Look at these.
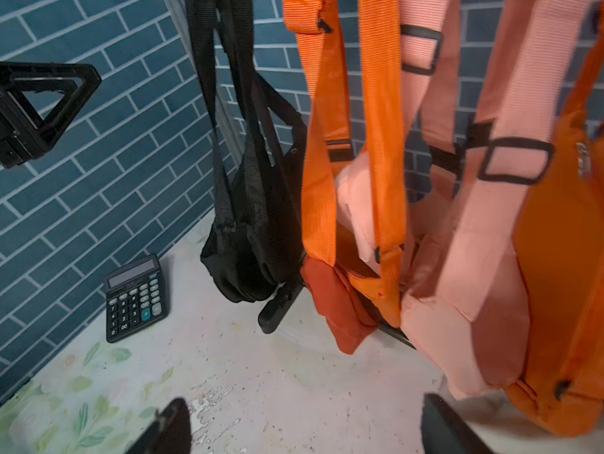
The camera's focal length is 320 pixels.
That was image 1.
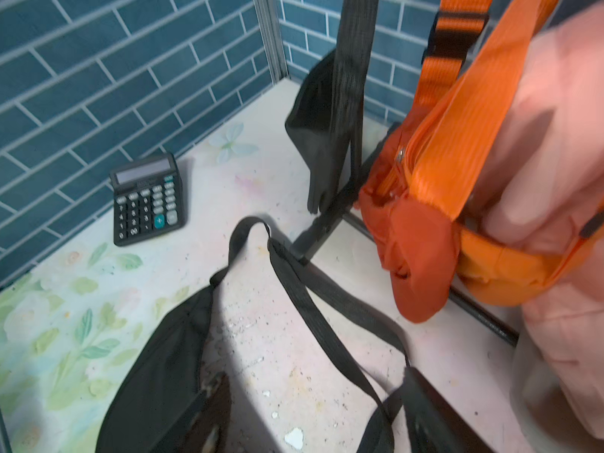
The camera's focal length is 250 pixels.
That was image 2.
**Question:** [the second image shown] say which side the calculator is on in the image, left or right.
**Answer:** Left.

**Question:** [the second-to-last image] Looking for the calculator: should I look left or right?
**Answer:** Left.

